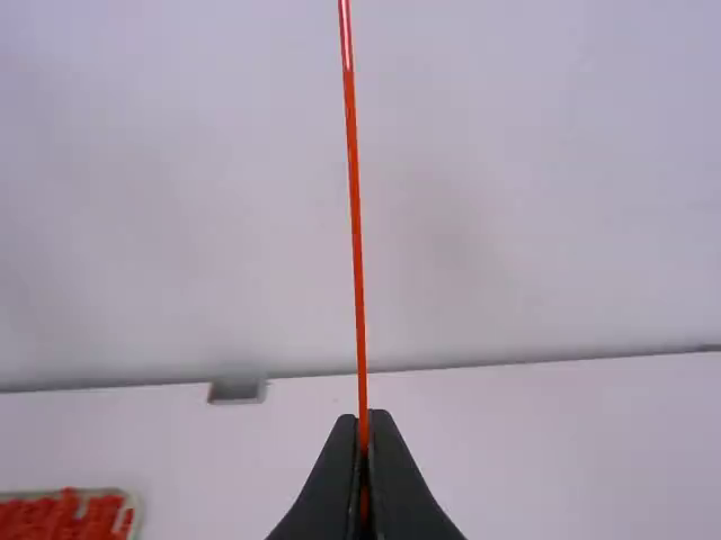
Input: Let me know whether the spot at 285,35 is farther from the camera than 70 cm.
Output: Nope
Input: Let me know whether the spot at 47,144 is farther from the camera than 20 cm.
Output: Yep
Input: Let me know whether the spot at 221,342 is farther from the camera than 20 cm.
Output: Yep
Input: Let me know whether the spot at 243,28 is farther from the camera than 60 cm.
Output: Nope
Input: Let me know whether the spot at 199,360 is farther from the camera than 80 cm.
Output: Nope
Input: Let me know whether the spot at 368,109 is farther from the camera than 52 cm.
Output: Nope
